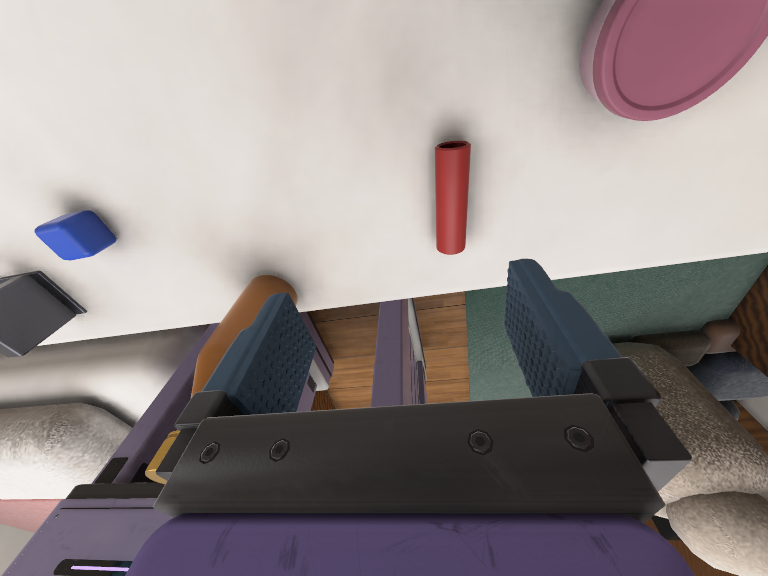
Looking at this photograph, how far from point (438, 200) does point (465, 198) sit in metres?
0.019

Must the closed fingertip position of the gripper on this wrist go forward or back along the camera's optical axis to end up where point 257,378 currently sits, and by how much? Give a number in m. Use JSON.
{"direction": "back", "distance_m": 0.033}

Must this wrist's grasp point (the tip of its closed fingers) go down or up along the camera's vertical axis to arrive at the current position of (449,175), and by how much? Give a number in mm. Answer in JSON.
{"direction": "up", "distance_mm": 87}

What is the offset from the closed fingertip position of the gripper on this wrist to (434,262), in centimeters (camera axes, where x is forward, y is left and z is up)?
(13.1, -4.0, 3.4)

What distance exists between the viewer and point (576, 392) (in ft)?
0.246

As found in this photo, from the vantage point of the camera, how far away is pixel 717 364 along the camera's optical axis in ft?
4.037

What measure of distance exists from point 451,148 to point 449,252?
0.254 feet

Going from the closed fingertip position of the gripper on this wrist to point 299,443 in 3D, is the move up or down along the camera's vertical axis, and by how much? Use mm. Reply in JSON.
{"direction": "down", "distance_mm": 25}

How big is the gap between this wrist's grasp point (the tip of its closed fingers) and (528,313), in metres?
0.055

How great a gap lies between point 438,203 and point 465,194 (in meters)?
0.020

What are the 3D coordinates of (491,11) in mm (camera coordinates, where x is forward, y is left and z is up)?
(158, -61, 156)

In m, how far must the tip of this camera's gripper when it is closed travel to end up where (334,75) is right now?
0.158

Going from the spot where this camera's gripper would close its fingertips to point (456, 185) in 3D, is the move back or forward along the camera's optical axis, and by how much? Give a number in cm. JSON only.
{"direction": "forward", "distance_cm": 6.4}

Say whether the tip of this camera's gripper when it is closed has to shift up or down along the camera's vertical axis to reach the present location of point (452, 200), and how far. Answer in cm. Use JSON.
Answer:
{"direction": "up", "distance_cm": 7.3}

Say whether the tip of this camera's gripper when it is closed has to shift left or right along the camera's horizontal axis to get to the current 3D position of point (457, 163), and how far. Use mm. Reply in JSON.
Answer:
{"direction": "right", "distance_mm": 42}

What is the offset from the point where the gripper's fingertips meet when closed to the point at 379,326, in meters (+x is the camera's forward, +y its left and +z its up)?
(0.533, 0.018, -0.081)

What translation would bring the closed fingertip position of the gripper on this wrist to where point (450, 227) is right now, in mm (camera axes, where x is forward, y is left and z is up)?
(83, -44, 56)

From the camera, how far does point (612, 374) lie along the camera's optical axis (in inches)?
2.58

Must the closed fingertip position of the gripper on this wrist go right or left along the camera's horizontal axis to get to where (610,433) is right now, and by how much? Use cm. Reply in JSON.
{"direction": "right", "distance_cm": 3.5}

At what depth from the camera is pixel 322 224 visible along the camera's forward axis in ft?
0.800
